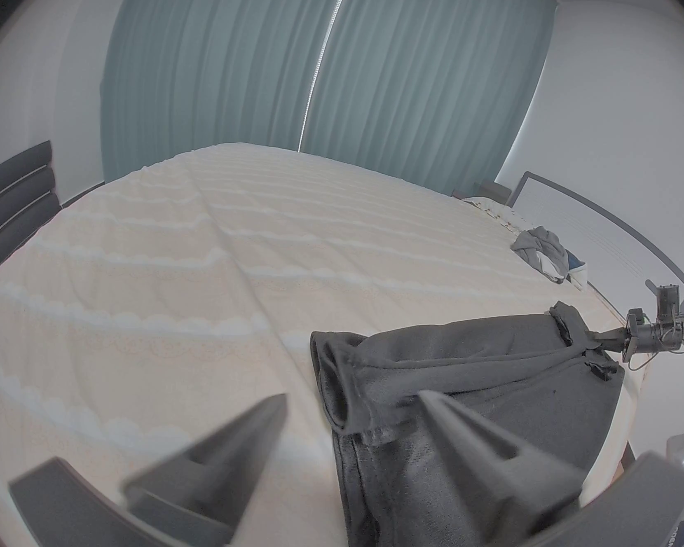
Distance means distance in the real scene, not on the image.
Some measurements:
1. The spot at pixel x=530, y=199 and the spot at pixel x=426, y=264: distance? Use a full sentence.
Going straight from the spot at pixel x=530, y=199 to the spot at pixel x=426, y=264 covers 170.3 centimetres.
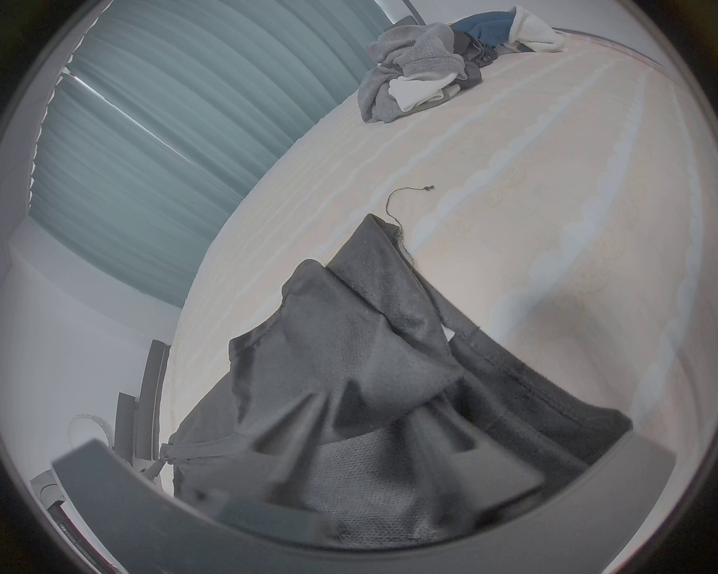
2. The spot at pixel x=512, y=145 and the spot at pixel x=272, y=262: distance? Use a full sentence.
Going straight from the spot at pixel x=512, y=145 to the spot at pixel x=272, y=262 covers 29.6 centimetres.
